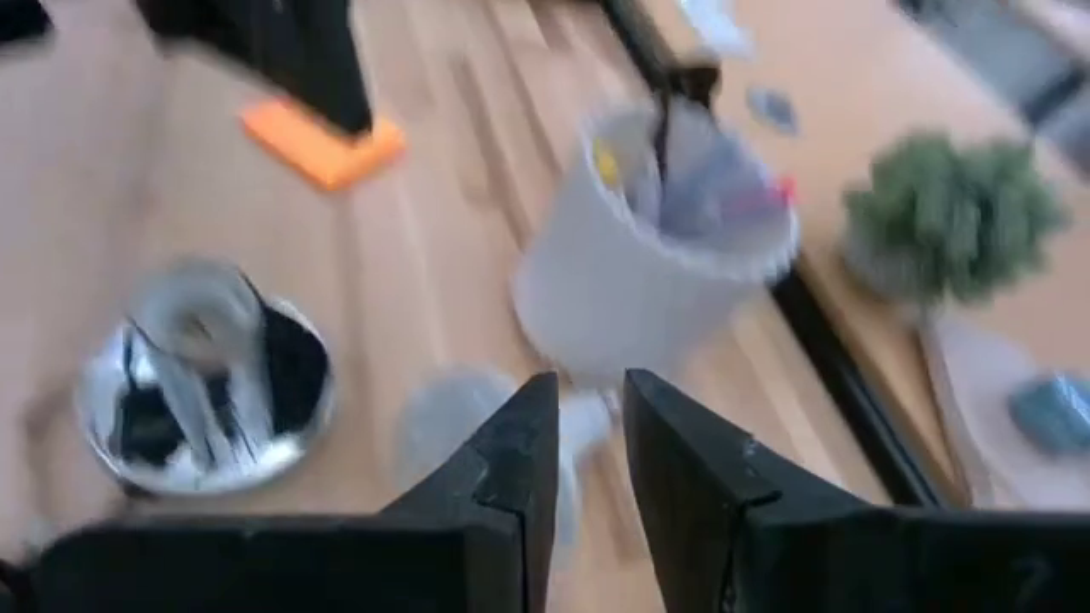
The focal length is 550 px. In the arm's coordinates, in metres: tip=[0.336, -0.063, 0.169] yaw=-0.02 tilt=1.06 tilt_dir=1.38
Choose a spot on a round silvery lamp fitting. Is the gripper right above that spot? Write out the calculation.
Round silvery lamp fitting: at (206, 385)
Spot straight below the gripper: (451, 588)
Gap right in the picture ≈ -0.113 m
Gap up in the picture ≈ 0.060 m
Picture right, in the arm's axes = (cos(yaw), sin(yaw)) = (cos(-0.02), sin(-0.02)) = (1.000, -0.020)
Picture up, in the arm's axes = (-sin(yaw), cos(yaw)) = (0.020, 1.000)
Move = gap right × picture right + gap up × picture up = -0.113 × (1.000, -0.020) + 0.060 × (0.020, 1.000) = (-0.112, 0.062) m
Target = tip + move = (0.336, -0.063) + (-0.112, 0.062) = (0.224, -0.001) m
Distance to move = √((-0.112)² + 0.062²) = 0.128 m
Lined up (within 0.02 m)? 0.128 ≥ 0.02, so no
